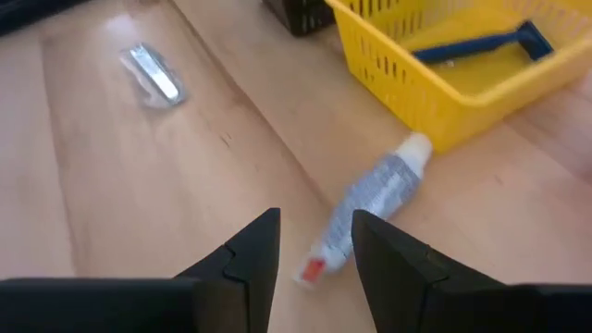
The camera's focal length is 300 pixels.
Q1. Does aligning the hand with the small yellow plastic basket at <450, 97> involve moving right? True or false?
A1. true

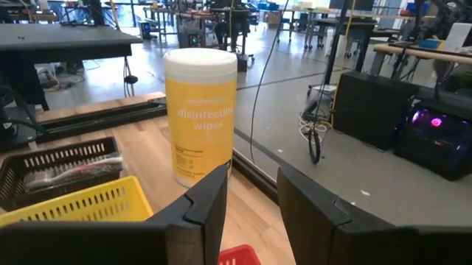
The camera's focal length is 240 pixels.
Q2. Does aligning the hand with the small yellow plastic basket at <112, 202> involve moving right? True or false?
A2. false

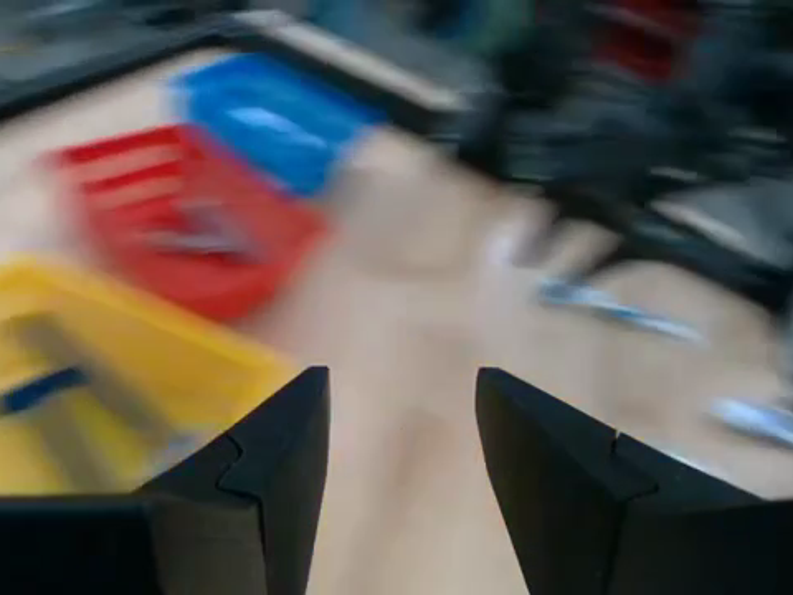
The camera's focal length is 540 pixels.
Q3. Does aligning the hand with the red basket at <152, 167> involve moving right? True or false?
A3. false

